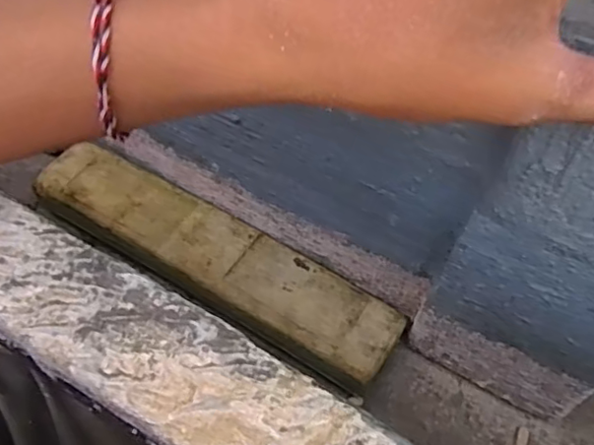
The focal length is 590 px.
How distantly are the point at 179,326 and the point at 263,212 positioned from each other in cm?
22.7

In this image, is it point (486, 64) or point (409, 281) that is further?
point (409, 281)

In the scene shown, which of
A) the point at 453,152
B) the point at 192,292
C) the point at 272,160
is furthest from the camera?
the point at 192,292

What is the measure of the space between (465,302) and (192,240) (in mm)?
182

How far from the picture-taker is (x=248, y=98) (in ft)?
0.527

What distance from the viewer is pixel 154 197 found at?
418 millimetres

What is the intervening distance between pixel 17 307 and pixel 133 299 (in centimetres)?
3.2

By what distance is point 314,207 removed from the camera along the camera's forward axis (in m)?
0.361

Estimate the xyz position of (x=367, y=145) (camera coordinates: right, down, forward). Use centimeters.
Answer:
(3.5, -3.8, 29.3)

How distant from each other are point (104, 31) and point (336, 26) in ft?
0.191

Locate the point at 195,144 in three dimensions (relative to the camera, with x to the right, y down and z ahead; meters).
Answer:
(-0.064, -0.050, 0.375)

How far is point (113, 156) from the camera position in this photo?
1.433ft

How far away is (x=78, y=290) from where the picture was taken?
0.174 metres

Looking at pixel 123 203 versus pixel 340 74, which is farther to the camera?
pixel 123 203

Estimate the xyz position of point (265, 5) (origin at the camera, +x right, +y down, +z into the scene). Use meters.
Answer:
(-0.008, -0.055, 0.149)

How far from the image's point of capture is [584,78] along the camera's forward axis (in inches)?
6.20

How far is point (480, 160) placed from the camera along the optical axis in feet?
0.860

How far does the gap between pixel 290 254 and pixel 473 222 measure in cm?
15.3

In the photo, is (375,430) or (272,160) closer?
(375,430)

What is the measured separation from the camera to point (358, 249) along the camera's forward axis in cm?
36.8

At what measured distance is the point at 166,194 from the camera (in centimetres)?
42.0

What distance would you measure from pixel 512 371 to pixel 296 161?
0.571 ft

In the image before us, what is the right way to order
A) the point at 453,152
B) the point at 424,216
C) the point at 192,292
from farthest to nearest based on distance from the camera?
the point at 192,292
the point at 424,216
the point at 453,152
